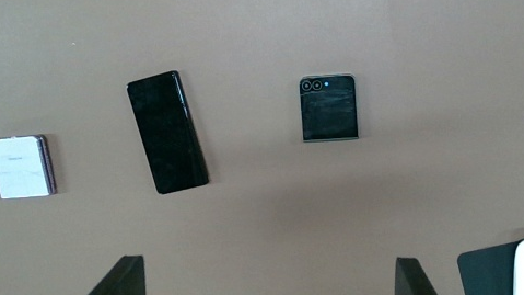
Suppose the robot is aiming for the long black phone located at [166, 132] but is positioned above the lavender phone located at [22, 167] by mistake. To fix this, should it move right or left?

right

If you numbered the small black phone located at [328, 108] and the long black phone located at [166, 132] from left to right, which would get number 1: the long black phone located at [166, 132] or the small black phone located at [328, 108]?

the long black phone

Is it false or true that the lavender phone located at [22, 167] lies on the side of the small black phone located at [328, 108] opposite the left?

false

